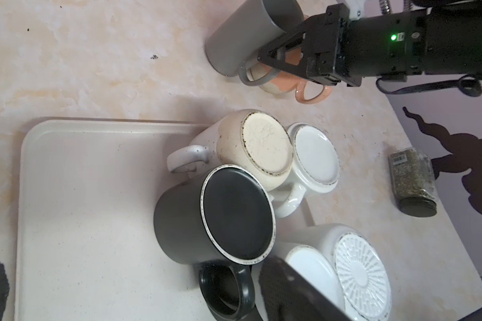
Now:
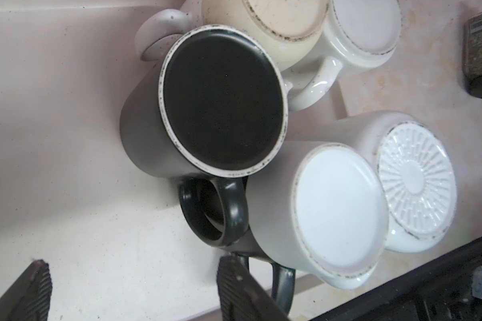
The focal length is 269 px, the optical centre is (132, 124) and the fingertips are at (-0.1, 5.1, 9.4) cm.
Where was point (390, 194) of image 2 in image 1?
[345, 285]
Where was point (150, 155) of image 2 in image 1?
[182, 244]
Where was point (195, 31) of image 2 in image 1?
[219, 167]
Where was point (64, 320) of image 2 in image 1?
out of view
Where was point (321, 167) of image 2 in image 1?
[298, 261]
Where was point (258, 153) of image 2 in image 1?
[260, 249]
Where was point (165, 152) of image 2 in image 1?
[197, 242]
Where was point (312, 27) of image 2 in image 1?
[285, 167]
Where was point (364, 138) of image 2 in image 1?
[324, 243]
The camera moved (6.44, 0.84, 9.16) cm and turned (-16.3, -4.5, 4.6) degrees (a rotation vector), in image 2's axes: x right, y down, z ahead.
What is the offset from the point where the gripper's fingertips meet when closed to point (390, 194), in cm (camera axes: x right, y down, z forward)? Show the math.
Match in image 1: (345, 285)
Lens distortion: small, but non-square pixels can throw off triangulation
Estimated depth ≈ 17.5 cm
Right of the camera ≈ 16.8 cm
Down from the camera ≈ 4.3 cm
From the fingertips = (right, down, depth) − fingertips = (16.8, 4.3, 17.5) − (-0.1, 5.1, 9.4) = (16.9, -0.8, 8.1) cm
Would the fingertips close on that exact spot? no
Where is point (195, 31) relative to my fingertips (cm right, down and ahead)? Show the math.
Match in image 1: (219, 167)
Lens distortion: small, but non-square pixels can throw off triangulation
Estimated depth ≈ 14.6 cm
Right of the camera ≈ 3.4 cm
Down from the camera ≈ -4.7 cm
From the fingertips = (right, down, depth) − fingertips = (3.4, -4.7, 14.6) − (-0.1, 5.1, 9.4) = (3.5, -9.8, 5.2) cm
Would the fingertips close on that exact spot? no
